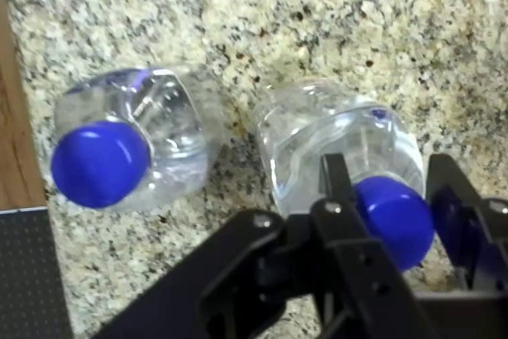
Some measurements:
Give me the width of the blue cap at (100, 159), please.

To grasp the blue cap at (100, 159), the gripper must open about 1.3 in.

